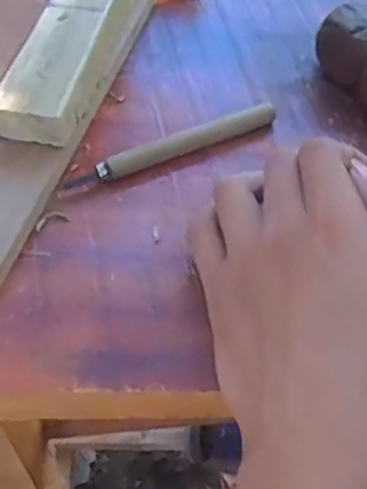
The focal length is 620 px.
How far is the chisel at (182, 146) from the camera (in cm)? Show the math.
Edge pixels: (61, 186), (275, 110)
True span ~ 12.4 cm
Span in pixels = sqrt((275 - 61)**2 + (186 - 110)**2) = 227 px
Depth = focal length * true span / span in pixels = 620 * 12.4 / 227 = 33.9 cm
